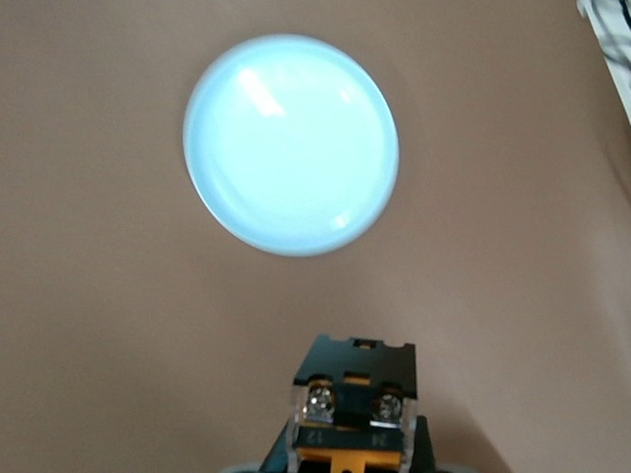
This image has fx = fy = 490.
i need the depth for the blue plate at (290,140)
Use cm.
About 44.8 cm
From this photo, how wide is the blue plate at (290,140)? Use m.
About 0.188 m
